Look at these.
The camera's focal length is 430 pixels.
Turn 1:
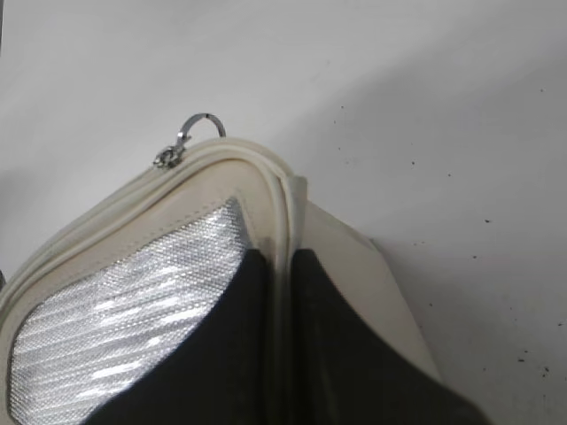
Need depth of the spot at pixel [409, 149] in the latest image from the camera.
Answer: It's 9.1 in away.
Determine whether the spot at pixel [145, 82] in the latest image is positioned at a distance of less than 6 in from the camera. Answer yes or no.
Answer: No.
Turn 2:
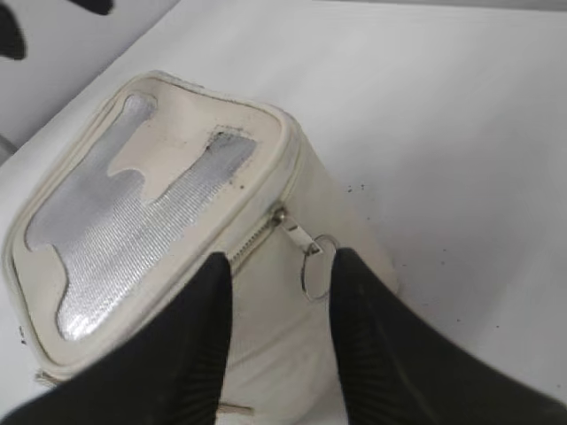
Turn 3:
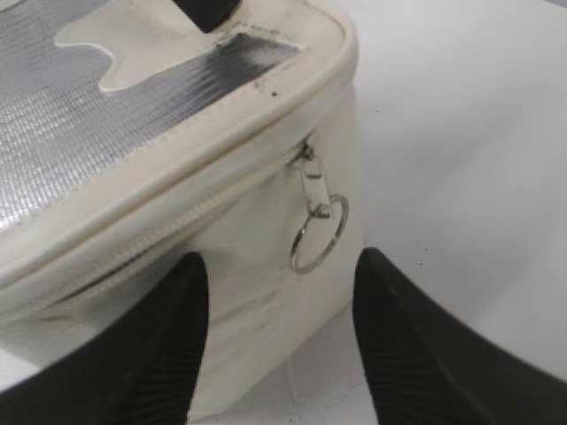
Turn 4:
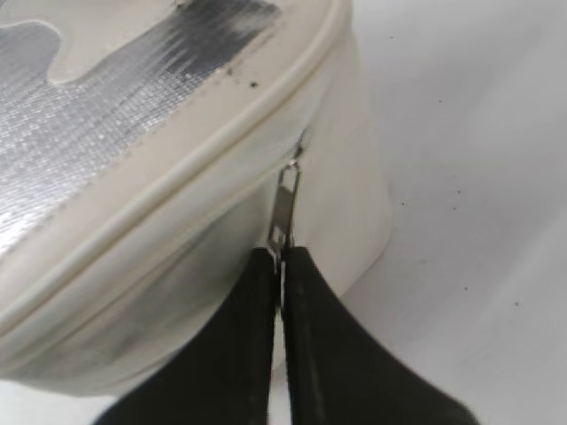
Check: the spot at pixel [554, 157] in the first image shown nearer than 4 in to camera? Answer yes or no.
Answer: No.
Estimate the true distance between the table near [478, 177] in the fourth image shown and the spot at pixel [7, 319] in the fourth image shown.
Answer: Somewhere around 8.3 in.
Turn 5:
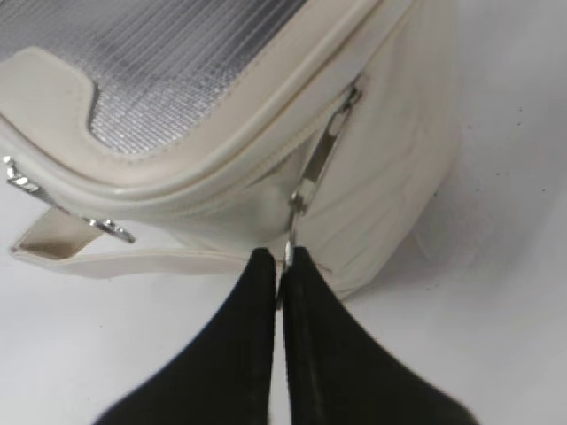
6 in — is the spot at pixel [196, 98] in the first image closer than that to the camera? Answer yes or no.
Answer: No.
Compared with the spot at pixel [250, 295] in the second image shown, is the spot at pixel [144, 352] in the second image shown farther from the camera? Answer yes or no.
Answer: No.
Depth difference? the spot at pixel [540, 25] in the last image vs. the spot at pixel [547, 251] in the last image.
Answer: The spot at pixel [540, 25] in the last image is 2.2 in farther back.
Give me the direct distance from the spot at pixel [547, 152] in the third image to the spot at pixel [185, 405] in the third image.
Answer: 10.4 in or so.
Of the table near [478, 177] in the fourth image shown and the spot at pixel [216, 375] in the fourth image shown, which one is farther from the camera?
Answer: The table near [478, 177] in the fourth image shown is deeper.
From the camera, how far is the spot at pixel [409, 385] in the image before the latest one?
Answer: I'd estimate 2.5 in.
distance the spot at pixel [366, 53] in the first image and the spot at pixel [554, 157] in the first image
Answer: Roughly 4.7 in.
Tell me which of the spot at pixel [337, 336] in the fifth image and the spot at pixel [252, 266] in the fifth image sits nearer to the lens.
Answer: Going with the spot at pixel [337, 336] in the fifth image.
